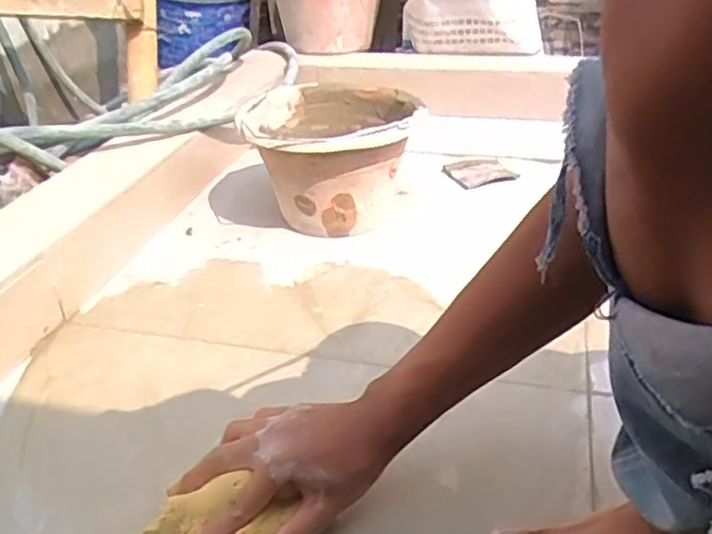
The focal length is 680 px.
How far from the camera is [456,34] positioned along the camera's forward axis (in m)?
1.388

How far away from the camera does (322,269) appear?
2.893 feet

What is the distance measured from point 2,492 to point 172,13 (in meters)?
1.210

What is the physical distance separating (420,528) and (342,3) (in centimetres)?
119.9

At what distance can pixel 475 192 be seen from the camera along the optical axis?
3.503 feet

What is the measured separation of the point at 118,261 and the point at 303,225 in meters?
0.251

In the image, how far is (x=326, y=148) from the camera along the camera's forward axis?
824mm

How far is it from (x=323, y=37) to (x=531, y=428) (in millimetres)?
1120

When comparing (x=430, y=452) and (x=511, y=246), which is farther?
(x=430, y=452)

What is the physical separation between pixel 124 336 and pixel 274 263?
0.220 m

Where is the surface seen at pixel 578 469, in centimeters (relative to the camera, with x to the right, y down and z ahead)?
(18.8, 17.1, 57.2)

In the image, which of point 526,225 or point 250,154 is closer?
point 526,225

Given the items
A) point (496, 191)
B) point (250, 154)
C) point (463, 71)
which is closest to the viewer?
point (496, 191)

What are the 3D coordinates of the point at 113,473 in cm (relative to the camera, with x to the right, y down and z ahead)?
(-21.6, 18.4, 60.2)

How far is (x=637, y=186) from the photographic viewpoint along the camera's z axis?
217 mm

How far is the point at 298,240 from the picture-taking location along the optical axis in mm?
943

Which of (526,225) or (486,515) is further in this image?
(486,515)

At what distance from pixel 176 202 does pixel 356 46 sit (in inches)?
26.36

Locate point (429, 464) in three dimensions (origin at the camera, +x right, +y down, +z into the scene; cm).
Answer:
(6.3, 17.1, 58.4)

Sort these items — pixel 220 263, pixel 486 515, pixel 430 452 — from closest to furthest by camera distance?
pixel 486 515
pixel 430 452
pixel 220 263

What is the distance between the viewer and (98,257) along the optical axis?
852 mm

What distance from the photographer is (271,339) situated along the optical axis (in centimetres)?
75.4

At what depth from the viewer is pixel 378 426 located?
1.620ft
